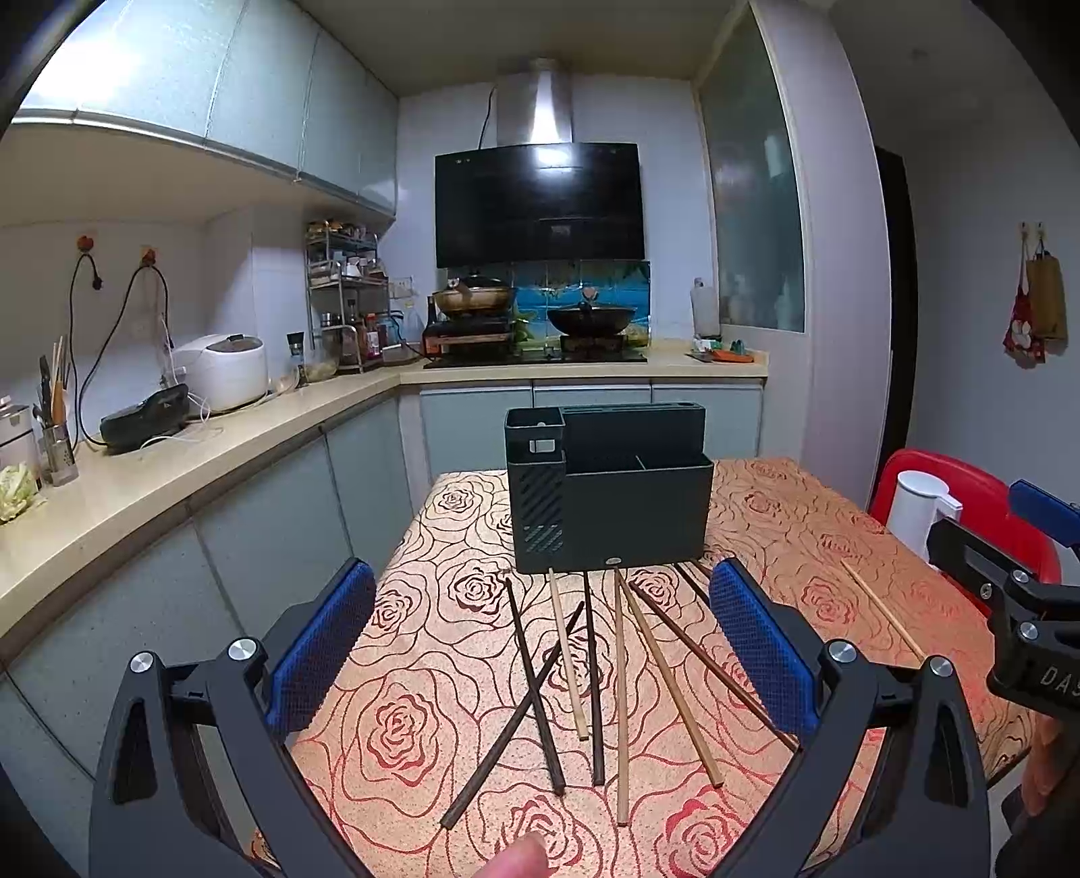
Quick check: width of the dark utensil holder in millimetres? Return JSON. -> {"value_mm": 205}
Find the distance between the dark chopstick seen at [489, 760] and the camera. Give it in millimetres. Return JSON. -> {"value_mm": 217}
